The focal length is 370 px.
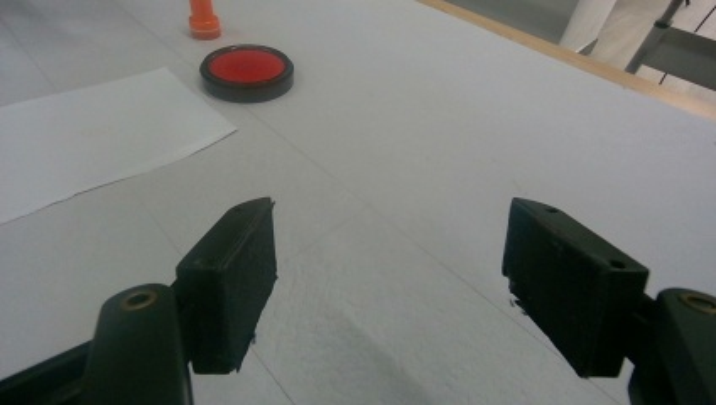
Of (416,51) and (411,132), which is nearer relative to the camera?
(411,132)

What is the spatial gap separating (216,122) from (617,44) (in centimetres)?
253.6

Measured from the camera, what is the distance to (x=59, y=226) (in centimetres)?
17.6

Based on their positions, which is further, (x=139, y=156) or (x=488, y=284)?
(x=139, y=156)

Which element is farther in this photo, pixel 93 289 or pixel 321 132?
pixel 321 132

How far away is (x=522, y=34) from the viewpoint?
1.509ft

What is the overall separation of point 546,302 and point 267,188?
159 mm

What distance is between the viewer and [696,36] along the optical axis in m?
1.229

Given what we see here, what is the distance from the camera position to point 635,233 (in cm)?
20.7

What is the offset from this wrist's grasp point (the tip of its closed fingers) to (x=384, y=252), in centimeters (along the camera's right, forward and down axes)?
(0.4, 7.0, 1.8)

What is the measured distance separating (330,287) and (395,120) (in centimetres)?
14.5

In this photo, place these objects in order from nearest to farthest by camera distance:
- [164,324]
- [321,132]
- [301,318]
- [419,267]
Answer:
[164,324]
[301,318]
[419,267]
[321,132]

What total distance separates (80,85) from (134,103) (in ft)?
0.159

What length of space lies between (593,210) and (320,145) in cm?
17.1

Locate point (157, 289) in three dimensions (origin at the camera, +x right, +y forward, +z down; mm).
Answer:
(-38, 70, 17)

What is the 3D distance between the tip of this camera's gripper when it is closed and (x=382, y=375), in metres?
0.068

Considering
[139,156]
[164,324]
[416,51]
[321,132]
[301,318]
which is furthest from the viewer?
[416,51]

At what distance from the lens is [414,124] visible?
0.264 meters

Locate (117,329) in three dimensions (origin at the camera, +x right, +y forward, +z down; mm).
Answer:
(-39, 59, 21)

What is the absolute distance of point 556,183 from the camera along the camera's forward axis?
0.233m

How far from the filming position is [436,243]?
0.623 ft

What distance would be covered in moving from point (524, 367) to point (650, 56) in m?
1.639

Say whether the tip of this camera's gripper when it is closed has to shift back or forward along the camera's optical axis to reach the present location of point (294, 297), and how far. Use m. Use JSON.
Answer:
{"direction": "forward", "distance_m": 0.049}

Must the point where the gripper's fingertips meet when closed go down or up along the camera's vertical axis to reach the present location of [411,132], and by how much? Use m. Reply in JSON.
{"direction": "up", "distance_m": 0.055}

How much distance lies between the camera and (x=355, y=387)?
138 millimetres

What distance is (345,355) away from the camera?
0.146m

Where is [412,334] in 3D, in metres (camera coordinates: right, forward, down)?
(0.023, 0.155, 0.056)
